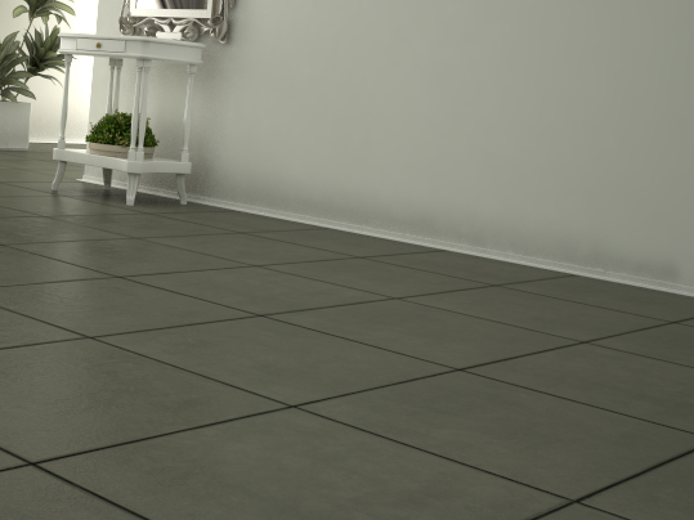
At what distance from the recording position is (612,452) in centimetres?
218

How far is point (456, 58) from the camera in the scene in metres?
4.78

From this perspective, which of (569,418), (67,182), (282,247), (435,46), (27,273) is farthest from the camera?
(67,182)

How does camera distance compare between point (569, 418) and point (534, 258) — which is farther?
point (534, 258)

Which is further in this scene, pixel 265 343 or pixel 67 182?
pixel 67 182

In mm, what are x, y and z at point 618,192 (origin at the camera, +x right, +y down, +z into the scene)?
(1013, -259, 4393)

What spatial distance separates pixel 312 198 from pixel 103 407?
3.28m

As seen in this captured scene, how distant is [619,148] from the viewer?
14.4 feet

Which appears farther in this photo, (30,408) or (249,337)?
(249,337)

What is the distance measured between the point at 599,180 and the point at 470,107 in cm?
64

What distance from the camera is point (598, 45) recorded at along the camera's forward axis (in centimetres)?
440

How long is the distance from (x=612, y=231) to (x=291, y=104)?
1.68m

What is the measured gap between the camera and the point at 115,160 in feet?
17.7

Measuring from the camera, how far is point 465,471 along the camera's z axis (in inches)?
77.4

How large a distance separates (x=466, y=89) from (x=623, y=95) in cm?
68

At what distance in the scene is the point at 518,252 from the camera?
4670 millimetres

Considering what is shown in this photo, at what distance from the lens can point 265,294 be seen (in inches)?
133

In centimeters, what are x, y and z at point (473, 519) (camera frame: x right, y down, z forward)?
(18, 38, 175)

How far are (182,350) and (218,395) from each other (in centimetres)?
36

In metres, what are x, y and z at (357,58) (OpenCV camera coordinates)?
(0.05, -0.91, 5.10)

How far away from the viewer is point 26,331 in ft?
8.51

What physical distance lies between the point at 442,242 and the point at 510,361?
2054mm

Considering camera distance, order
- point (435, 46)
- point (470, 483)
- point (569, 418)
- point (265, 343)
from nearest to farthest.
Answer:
point (470, 483)
point (569, 418)
point (265, 343)
point (435, 46)
